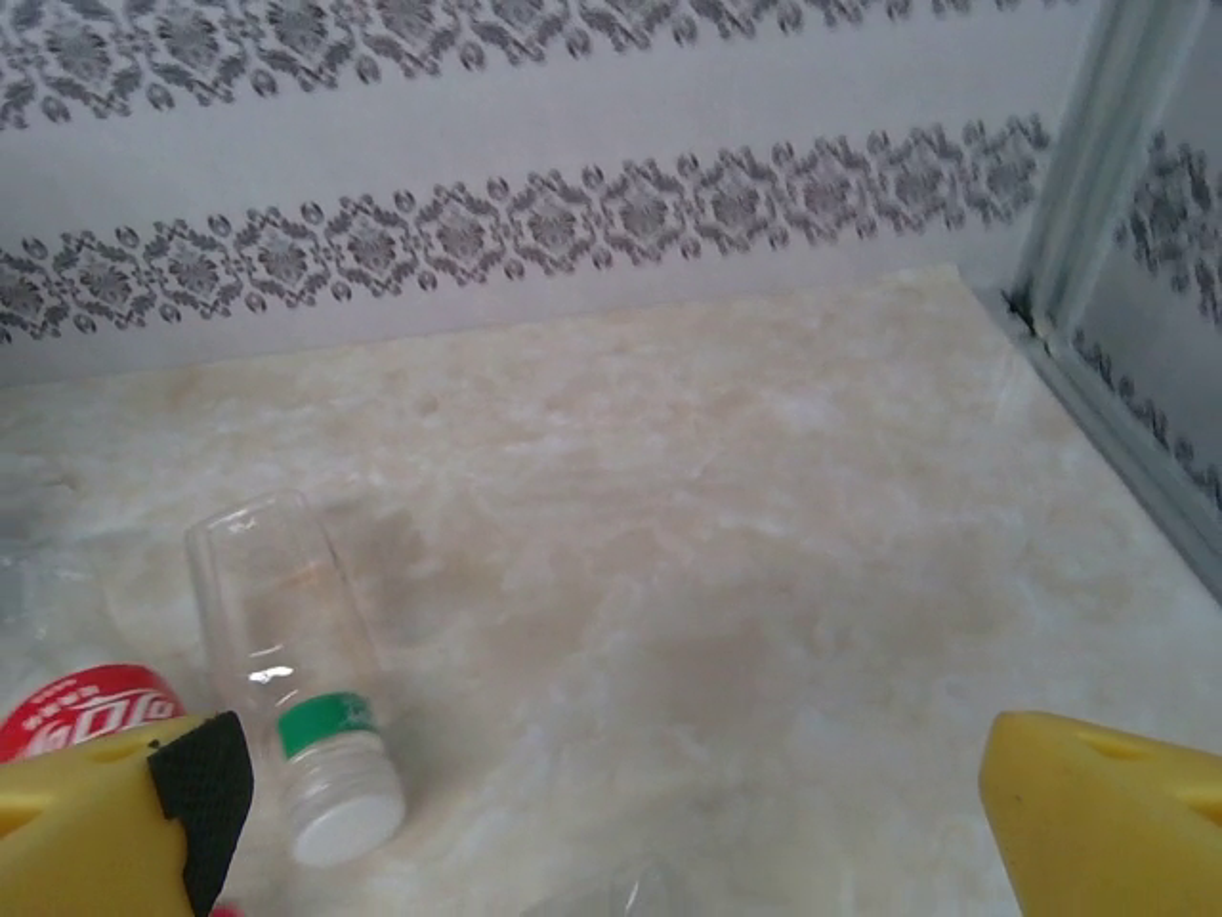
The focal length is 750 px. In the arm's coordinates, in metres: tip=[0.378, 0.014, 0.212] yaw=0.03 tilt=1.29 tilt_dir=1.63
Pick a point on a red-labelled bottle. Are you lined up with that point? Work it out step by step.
Red-labelled bottle: at (86, 717)
Spot straight below the gripper: below the image
Gap right in the image ≈ -0.203 m
Gap up in the image ≈ 0.094 m
Image right, in the arm's axes = (cos(yaw), sin(yaw)) = (cos(0.03), sin(0.03)) = (1.000, 0.030)
Image up, in the arm's axes = (-sin(yaw), cos(yaw)) = (-0.030, 1.000)
Move = gap right · image right + gap up · image up = -0.203 · (1.000, 0.030) + 0.094 · (-0.030, 1.000) = (-0.206, 0.088) m
New position = tip + move = (0.378, 0.014) + (-0.206, 0.088) = (0.172, 0.102) m
Length of the move = √((-0.206)² + 0.088²) = 0.224 m
Lined up (within 0.02 m)? 0.224 ≥ 0.02, so no
